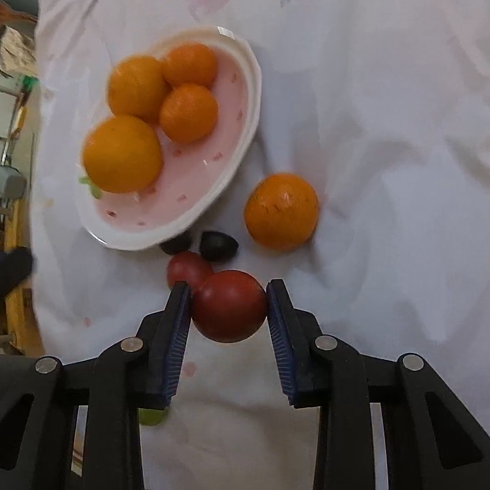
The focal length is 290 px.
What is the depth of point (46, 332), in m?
0.264
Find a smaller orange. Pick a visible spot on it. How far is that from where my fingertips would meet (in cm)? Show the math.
Where the fingertips would meet: pixel (231, 296), depth ~ 12.9 cm
Smaller orange: pixel (188, 114), depth ~ 19.3 cm
Ahead = object depth - fingertip depth = 19.3 - 12.9 = 6.4 cm
Right of the fingertips ~ -2.9 cm
Down from the fingertips ~ -10.6 cm
Distance = sqrt(ahead**2 + right**2 + down**2) = sqrt(6.4**2 + (-2.9)**2 + (-10.6)**2) = 12.7 cm
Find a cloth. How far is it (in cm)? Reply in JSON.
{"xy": [442, 88], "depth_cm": 12.6}
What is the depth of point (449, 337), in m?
0.101
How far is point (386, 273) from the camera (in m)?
0.127
